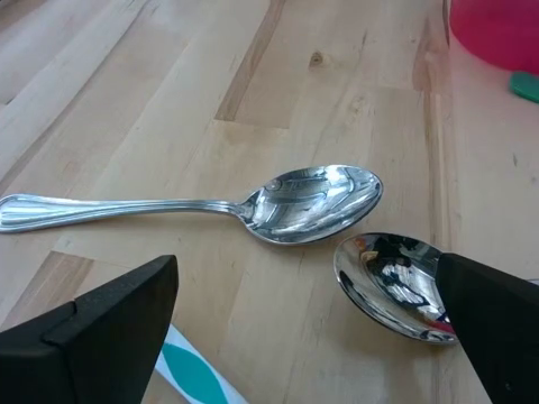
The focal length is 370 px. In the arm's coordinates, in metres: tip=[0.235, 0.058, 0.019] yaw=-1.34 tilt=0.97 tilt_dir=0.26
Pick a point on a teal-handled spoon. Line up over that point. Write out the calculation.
Teal-handled spoon: at (530, 85)
Where the gripper would land: (305, 311)
Gap right in the image ≈ 0.135 m
Gap up in the image ≈ 0.129 m
Image right, in the arm's axes = (cos(yaw), sin(yaw)) = (cos(-1.34), sin(-1.34)) = (0.229, -0.973)
Image up, in the arm's axes = (-sin(yaw), cos(yaw)) = (0.973, 0.229)
Move = gap right · image right + gap up · image up = 0.135 · (0.229, -0.973) + 0.129 · (0.973, 0.229) = (0.156, -0.102) m
New position = tip + move = (0.235, 0.058) + (0.156, -0.102) = (0.391, -0.044) m
Length of the move = √(0.156² + (-0.102)²) = 0.186 m
Lined up before moving (within 0.02 m)? 0.186 ≥ 0.02, so no
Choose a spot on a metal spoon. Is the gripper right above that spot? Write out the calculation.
Metal spoon: at (318, 198)
Where the gripper would land: (305, 311)
Gap right in the image ≈ 0.007 m
Gap up in the image ≈ 0.043 m
Image right, in the arm's axes = (cos(yaw), sin(yaw)) = (cos(-1.34), sin(-1.34)) = (0.229, -0.973)
Image up, in the arm's axes = (-sin(yaw), cos(yaw)) = (0.973, 0.229)
Move = gap right · image right + gap up · image up = 0.007 · (0.229, -0.973) + 0.043 · (0.973, 0.229) = (0.043, 0.003) m
New position = tip + move = (0.235, 0.058) + (0.043, 0.003) = (0.278, 0.061) m
Length of the move = √(0.043² + 0.003²) = 0.043 m
Lined up (within 0.02 m)? 0.043 ≥ 0.02, so no
